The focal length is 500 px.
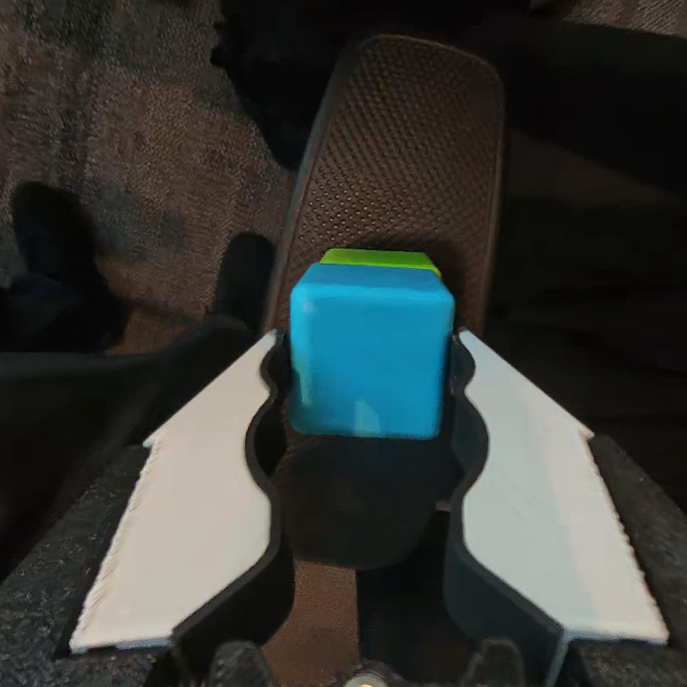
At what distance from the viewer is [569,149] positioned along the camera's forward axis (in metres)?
0.412

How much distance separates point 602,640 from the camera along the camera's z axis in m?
0.057

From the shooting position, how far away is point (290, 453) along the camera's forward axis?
0.230 m

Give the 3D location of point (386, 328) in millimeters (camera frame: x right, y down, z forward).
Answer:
(11, -3, 125)

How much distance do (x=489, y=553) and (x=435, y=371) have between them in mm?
63

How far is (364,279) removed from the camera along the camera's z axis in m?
0.133

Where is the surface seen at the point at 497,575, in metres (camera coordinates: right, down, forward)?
(0.021, 0.032, 0.065)

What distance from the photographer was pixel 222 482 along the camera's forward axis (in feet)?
0.273

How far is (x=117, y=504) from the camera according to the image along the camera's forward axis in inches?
3.12

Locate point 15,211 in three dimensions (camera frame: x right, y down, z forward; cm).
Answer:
(-53.1, -20.7, 86.5)

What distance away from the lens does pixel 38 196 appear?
86.8 centimetres

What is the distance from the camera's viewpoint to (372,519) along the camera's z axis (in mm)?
239

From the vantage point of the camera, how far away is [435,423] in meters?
0.131

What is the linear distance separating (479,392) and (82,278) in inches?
35.52
